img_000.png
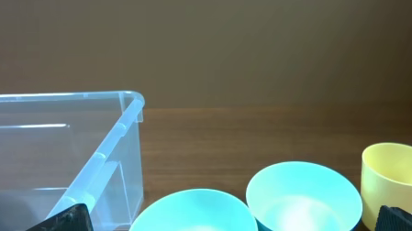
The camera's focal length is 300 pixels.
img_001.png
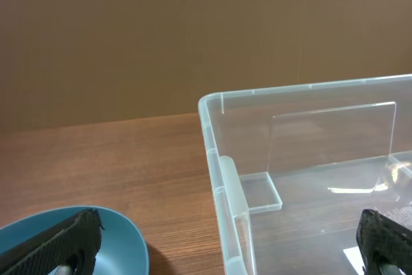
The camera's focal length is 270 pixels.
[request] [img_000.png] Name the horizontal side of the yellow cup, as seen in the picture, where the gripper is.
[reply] left
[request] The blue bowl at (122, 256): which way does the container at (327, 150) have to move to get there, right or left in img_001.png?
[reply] left
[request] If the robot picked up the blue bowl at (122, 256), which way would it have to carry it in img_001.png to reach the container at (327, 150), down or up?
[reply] up
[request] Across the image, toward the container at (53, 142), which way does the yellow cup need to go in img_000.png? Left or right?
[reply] left
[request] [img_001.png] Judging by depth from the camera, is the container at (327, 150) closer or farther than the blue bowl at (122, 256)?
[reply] farther
